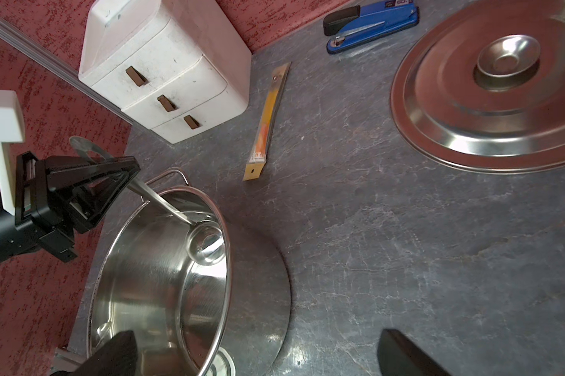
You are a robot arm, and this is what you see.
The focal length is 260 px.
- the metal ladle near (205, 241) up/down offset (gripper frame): 20.1 cm down
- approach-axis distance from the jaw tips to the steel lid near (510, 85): 28.0 cm
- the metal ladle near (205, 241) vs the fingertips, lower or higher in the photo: Higher
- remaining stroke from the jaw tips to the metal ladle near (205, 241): 35.1 cm
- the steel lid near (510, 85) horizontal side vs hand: Right
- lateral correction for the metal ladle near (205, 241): Left
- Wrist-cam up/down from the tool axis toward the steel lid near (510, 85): Up
